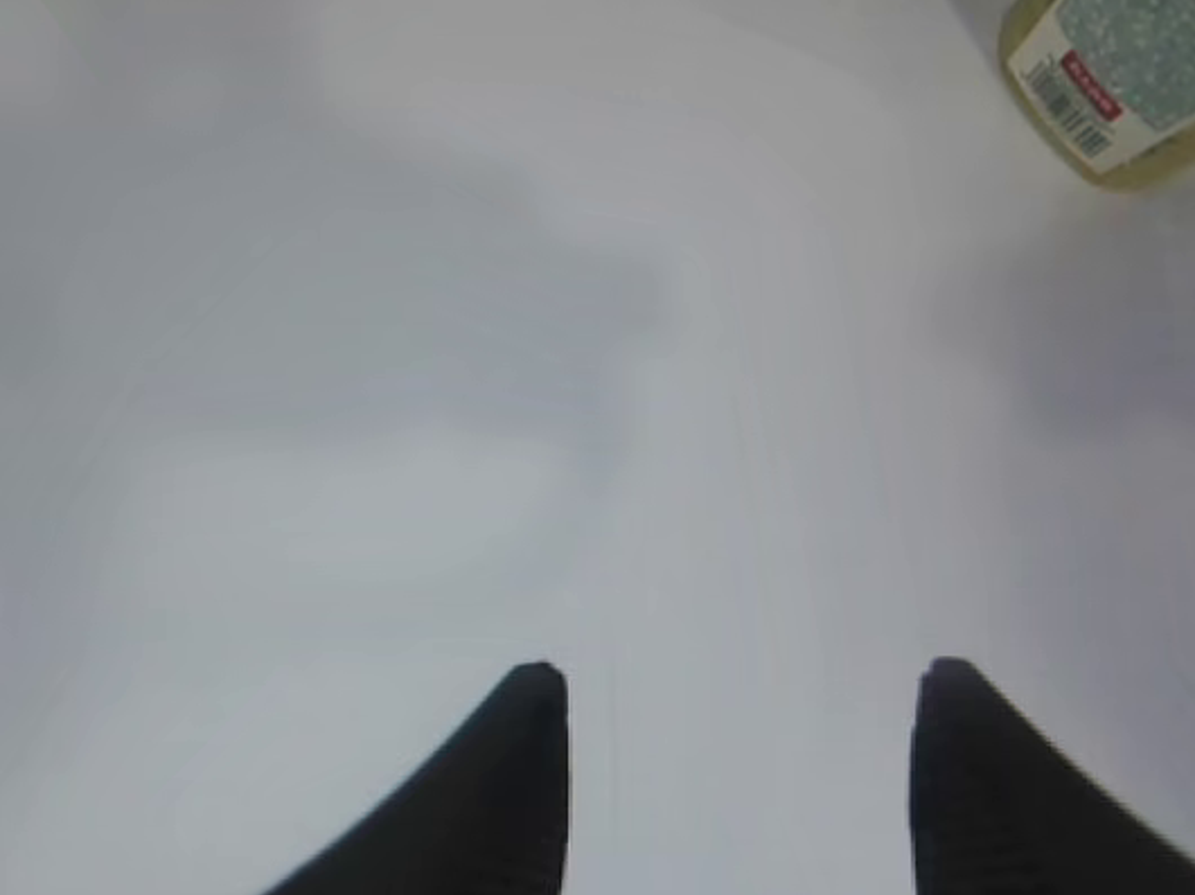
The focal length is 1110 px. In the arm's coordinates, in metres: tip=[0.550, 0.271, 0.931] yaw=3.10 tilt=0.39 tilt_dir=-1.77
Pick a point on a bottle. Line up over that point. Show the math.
Bottle: at (1151, 52)
Where the gripper would land: (694, 585)
Gap right in the image ~ 0.085 m
Gap up in the image ~ 0.109 m
Image right, in the arm's axes = (cos(yaw), sin(yaw)) = (cos(3.10), sin(3.10)) = (-0.999, 0.042)
Image up, in the arm's axes = (-sin(yaw), cos(yaw)) = (-0.042, -0.999)
Move = gap right * image right + gap up * image up = 0.085 * (-0.999, 0.042) + 0.109 * (-0.042, -0.999) = (-0.089, -0.105) m
Goal = tip + move = (0.550, 0.271) + (-0.089, -0.105) = (0.461, 0.166) m
Length of the move = sqrt((-0.089)**2 + (-0.105)**2) = 0.138 m
Lined up before moving (within 0.02 m)? 0.138 >= 0.02, so no
